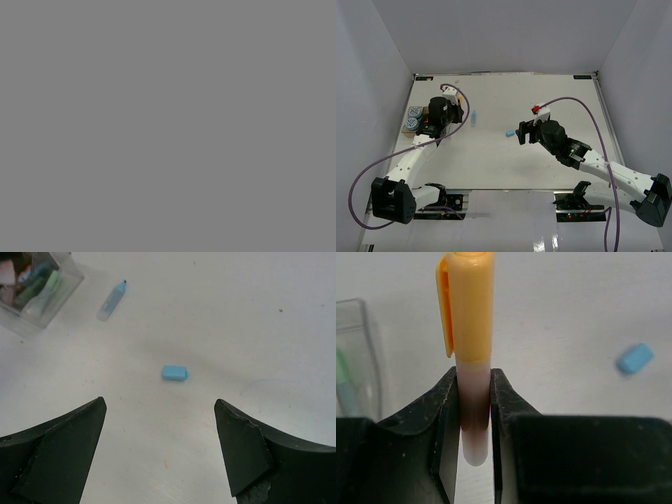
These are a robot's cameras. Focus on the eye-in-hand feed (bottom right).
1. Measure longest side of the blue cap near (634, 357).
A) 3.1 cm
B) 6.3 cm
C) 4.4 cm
C) 4.4 cm
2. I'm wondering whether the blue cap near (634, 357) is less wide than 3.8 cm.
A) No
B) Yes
B) Yes
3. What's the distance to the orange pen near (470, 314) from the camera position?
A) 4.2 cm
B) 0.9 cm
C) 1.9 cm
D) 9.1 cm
D) 9.1 cm
